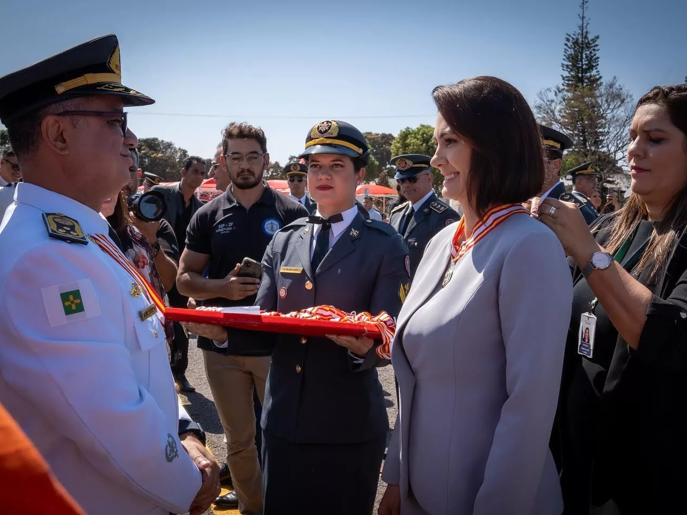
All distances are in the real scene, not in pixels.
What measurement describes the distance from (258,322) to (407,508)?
1.04 metres

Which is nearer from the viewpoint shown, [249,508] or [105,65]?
[105,65]

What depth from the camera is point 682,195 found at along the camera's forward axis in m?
2.19

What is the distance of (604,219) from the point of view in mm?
2759

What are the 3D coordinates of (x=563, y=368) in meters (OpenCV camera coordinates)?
(1.05, 0.53, 2.42)

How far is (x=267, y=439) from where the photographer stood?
2752mm

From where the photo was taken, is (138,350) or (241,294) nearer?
(138,350)

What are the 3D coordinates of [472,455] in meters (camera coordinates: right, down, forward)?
(0.44, 0.68, 1.75)

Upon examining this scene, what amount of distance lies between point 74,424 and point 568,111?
37780mm

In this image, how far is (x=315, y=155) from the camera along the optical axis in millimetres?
3040

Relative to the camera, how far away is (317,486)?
2.58m

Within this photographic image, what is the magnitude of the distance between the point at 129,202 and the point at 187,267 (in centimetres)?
67

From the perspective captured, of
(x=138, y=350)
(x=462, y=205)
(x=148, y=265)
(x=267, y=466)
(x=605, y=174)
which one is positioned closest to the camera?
(x=138, y=350)

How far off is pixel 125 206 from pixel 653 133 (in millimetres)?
3158

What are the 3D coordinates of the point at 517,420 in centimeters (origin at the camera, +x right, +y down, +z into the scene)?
(56, 52, 164)

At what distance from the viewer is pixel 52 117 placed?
1693 mm

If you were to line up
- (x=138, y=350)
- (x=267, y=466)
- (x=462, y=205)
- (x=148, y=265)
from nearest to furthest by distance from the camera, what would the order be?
(x=138, y=350) < (x=462, y=205) < (x=267, y=466) < (x=148, y=265)

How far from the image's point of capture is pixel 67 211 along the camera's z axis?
1.68 m

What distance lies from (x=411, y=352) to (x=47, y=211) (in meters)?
1.32

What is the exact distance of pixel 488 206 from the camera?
192cm

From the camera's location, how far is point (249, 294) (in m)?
3.53

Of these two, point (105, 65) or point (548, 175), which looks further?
point (548, 175)

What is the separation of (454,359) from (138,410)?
3.32ft
